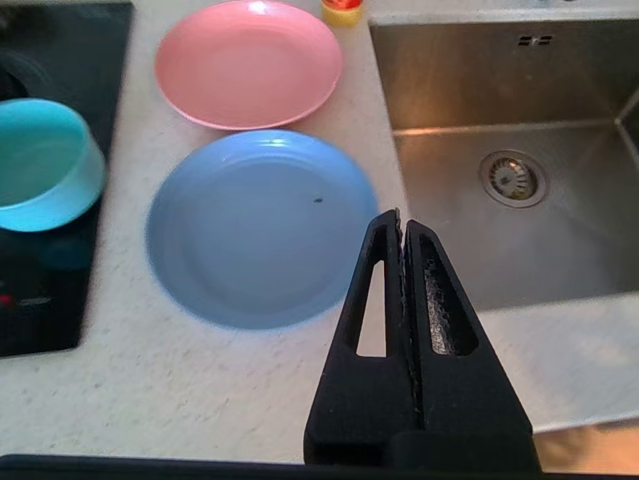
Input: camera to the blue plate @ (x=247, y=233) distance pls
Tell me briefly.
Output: Close to 40.6cm.
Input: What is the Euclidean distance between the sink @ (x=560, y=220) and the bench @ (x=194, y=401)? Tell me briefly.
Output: 59.4cm
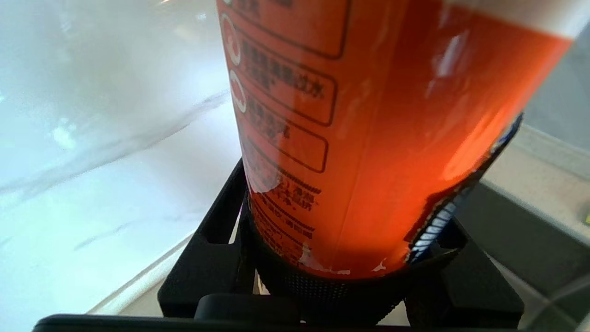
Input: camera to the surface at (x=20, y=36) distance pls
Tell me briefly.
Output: Close to 29.5cm.
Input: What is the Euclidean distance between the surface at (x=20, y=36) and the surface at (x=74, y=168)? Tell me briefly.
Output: 16.6cm
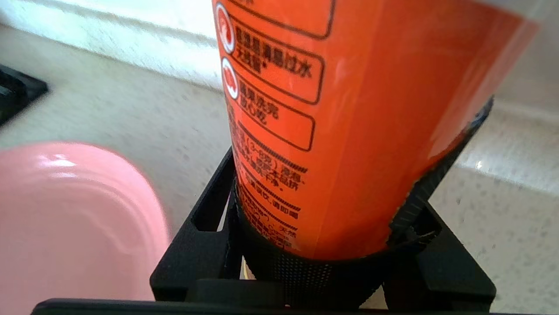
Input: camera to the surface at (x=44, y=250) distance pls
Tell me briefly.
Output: Close to 17.5cm.
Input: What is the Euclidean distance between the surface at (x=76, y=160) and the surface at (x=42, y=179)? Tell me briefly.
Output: 2.6cm
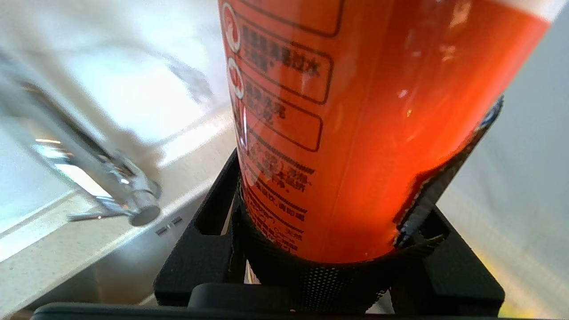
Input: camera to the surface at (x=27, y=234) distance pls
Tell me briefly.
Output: Close to 46.4cm.
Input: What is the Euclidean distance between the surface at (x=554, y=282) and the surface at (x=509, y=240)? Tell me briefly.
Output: 5.9cm
